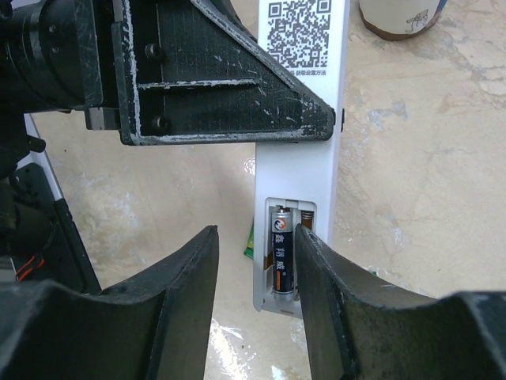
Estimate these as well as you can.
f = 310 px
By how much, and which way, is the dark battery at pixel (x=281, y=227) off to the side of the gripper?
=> right 1 cm
